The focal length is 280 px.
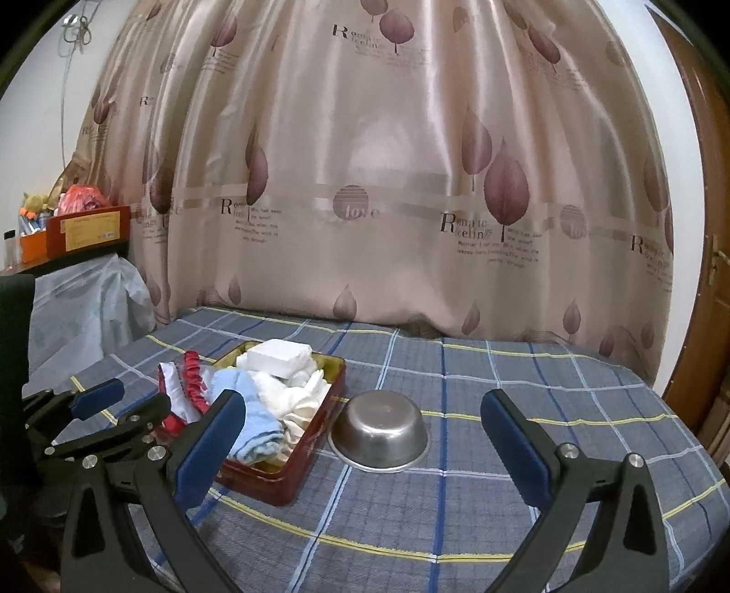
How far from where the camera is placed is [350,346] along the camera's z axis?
545 mm

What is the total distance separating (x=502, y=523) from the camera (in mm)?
189

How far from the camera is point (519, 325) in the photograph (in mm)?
562

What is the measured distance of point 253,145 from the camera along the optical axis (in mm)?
521

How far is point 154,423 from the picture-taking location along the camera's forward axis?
0.128 metres

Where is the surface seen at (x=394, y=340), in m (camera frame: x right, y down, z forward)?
(0.063, 0.062, 0.569)

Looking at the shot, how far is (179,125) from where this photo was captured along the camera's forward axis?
51.7 centimetres

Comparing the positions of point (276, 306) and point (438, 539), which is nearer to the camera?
point (438, 539)

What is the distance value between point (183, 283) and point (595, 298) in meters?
1.071

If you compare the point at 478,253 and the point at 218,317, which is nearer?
the point at 478,253

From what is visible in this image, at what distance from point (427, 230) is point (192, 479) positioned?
0.572 m

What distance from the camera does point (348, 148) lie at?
1.737 feet

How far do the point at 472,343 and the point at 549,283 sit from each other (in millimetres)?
218

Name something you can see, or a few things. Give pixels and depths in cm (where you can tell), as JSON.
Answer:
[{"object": "box", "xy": [278, 484], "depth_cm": 20.1}, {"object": "towel", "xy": [255, 424], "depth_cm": 25.1}, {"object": "steel bowl", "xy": [381, 433], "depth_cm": 28.2}, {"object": "wooden door", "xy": [706, 273]}]

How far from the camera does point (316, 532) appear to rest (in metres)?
0.187

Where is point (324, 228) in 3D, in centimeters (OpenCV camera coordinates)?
(-8.4, -17.4, 57.9)

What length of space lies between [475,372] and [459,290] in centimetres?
17.7

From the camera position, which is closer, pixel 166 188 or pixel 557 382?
pixel 557 382
